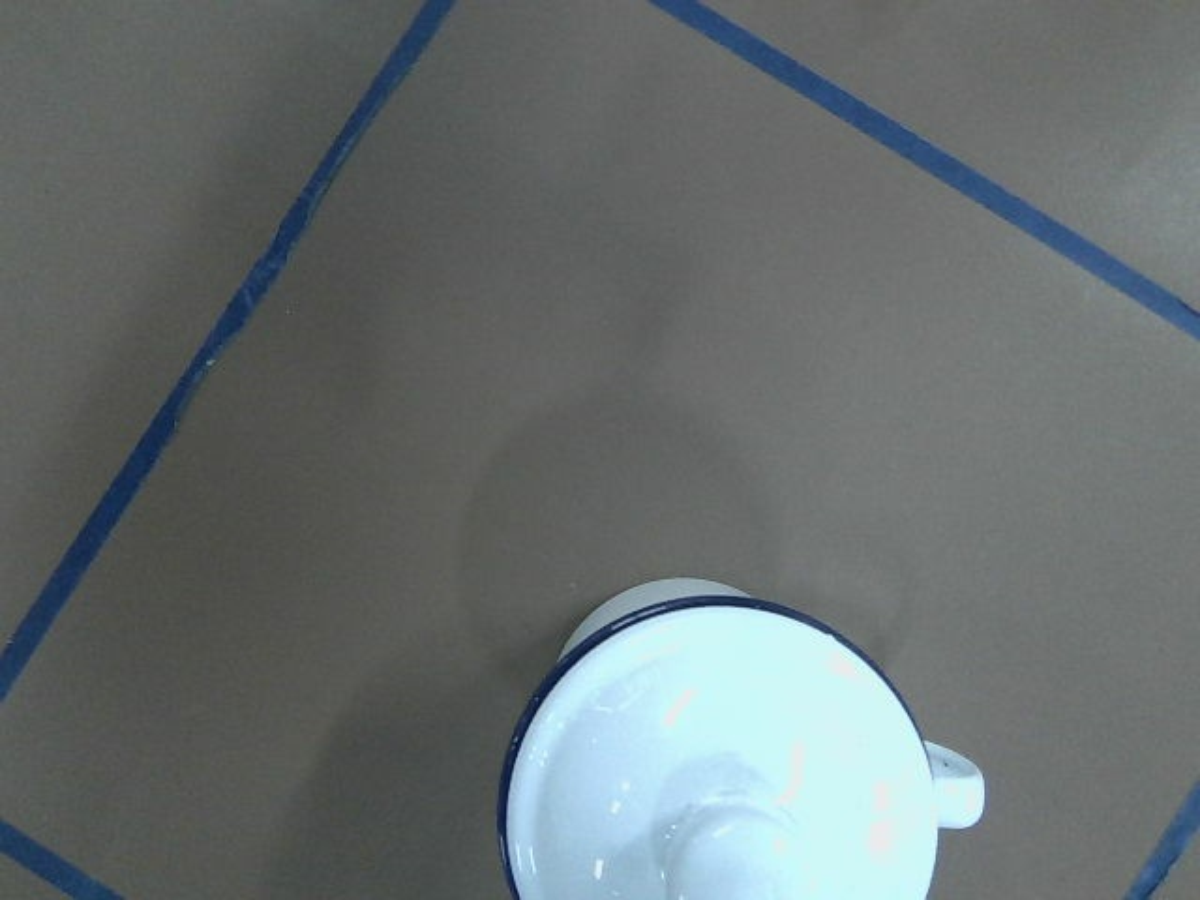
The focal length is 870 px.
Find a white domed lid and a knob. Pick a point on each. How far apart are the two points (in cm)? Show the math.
White domed lid: pixel (730, 741), depth ≈ 21.2 cm
Knob: pixel (722, 855), depth ≈ 19.5 cm
Offset in the image plane ≈ 2.0 cm
Depth offset = 21.2 − 19.5 = 1.7 cm
Straight-line distance = √(offset in the image plane² + depth offset²) = √(2.0² + 1.7²) = 2.6 cm
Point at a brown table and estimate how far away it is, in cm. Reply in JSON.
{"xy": [619, 282], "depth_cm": 32.3}
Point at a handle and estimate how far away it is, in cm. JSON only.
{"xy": [953, 782], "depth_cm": 25.7}
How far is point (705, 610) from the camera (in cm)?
21.5
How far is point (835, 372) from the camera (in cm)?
32.1
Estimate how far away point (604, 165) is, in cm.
32.4
